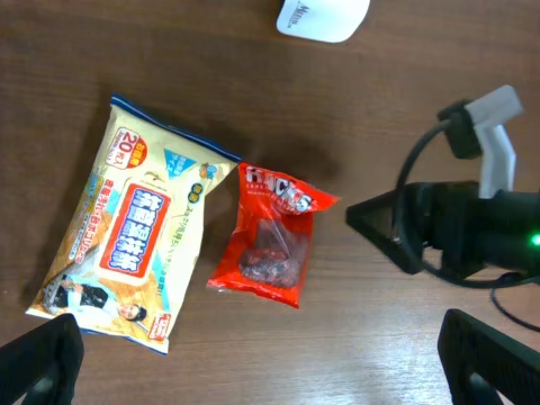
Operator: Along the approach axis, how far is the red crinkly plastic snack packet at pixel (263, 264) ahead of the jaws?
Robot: 0.227 meters.
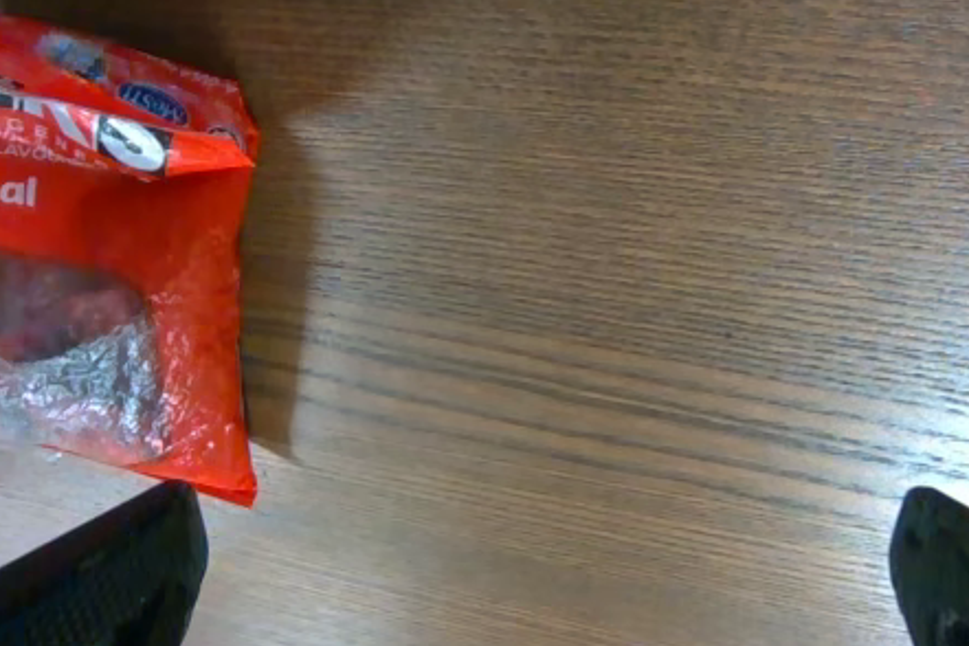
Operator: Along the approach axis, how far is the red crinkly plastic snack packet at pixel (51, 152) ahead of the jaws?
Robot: 0.078 meters.
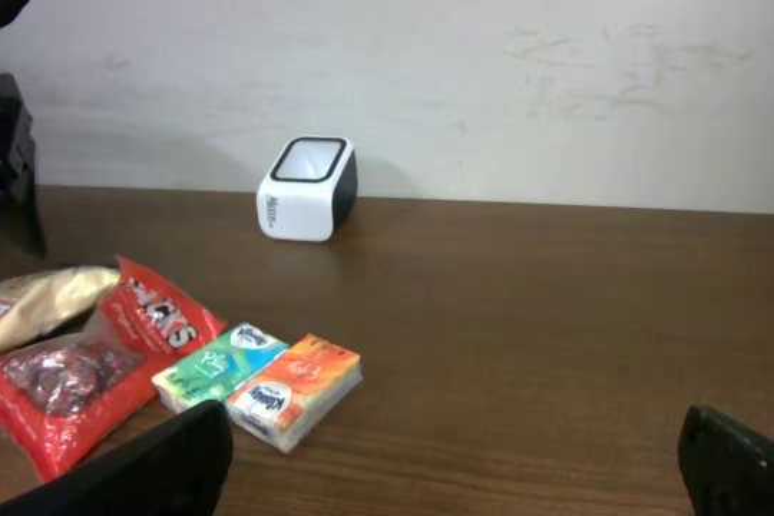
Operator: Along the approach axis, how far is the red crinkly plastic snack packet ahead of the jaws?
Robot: 0.153 meters.
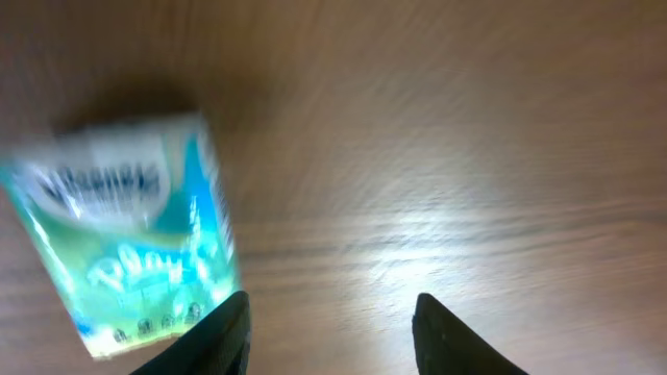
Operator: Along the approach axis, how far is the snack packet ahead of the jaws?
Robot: 0.008 meters.
